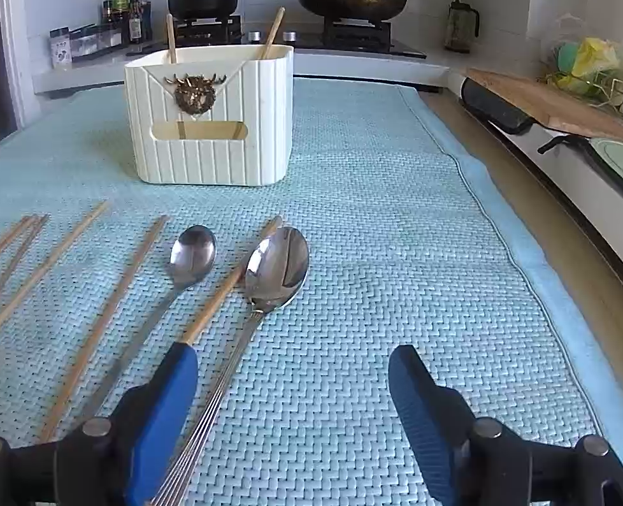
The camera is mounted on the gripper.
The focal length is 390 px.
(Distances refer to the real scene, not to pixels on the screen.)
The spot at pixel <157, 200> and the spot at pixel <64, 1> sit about 99.6 cm from each other.
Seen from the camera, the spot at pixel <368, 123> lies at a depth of 56.8 cm.
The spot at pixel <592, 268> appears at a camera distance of 30.0 cm.
